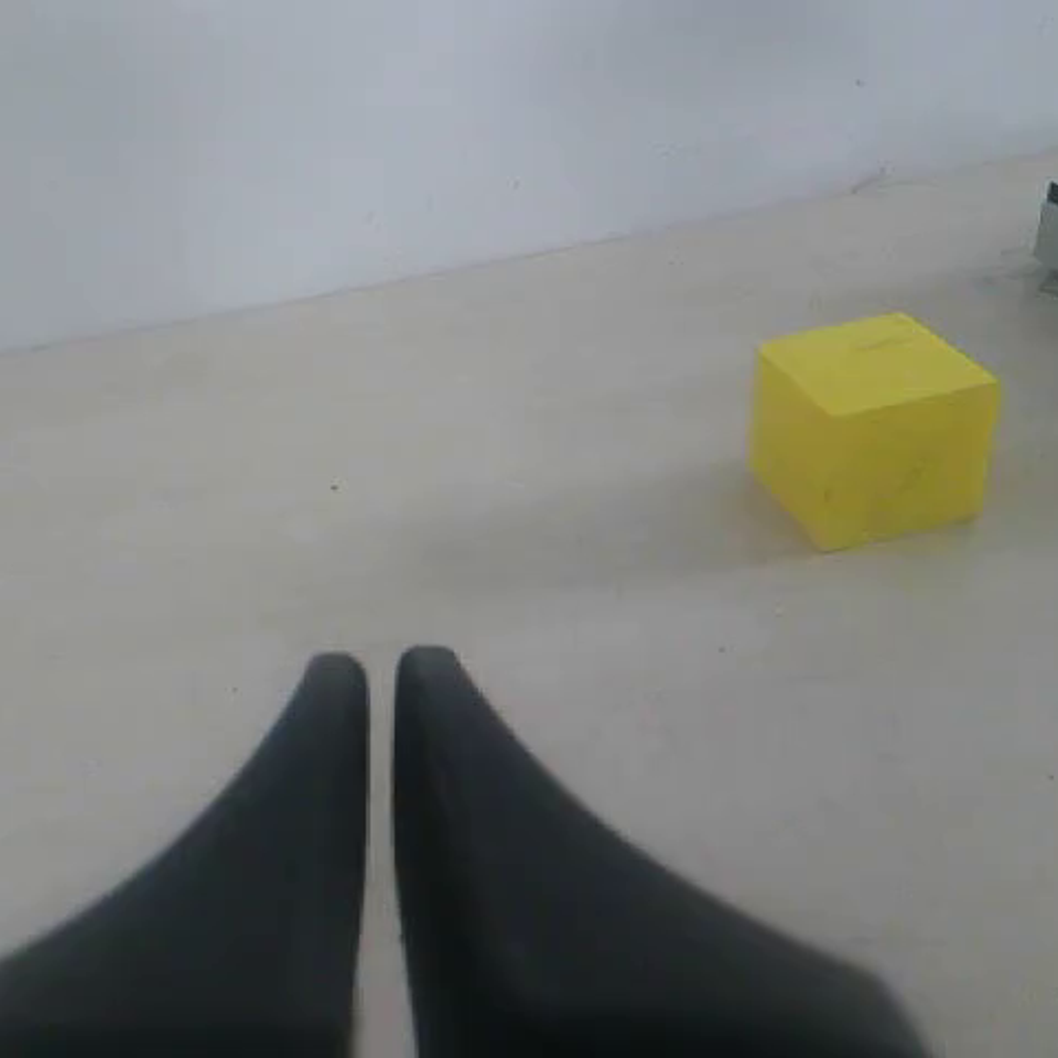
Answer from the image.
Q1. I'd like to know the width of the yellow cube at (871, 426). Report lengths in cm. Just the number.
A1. 9.0

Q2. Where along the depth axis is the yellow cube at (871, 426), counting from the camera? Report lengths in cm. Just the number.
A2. 36.6

